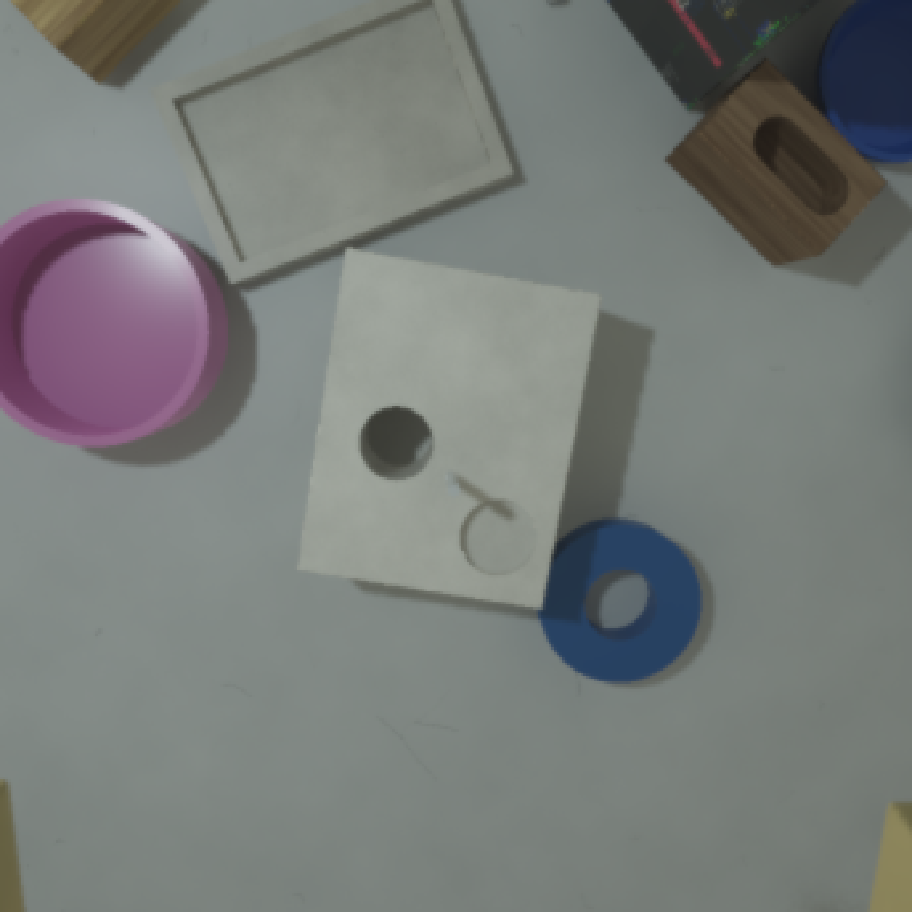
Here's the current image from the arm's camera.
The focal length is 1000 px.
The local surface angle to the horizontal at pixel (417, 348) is 0 degrees.
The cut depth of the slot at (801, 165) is 3 cm.
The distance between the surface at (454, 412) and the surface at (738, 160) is 14 cm.
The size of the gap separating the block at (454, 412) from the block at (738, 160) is 7 cm.
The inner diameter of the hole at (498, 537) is 3 cm.
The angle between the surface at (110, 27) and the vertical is 0 degrees.
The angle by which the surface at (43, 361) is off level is 0 degrees.
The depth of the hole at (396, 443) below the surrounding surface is 5 cm.
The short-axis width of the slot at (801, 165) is 2 cm.
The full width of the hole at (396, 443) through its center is 3 cm.
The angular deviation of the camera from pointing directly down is 6 degrees.
